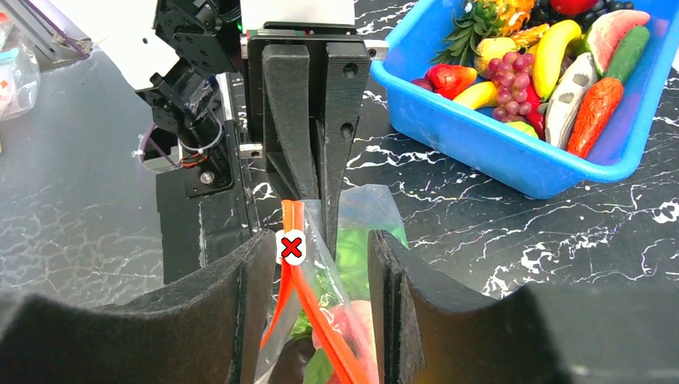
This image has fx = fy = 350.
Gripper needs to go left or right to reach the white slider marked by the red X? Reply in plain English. To center on the white slider marked by the red X, the arm must translate left.
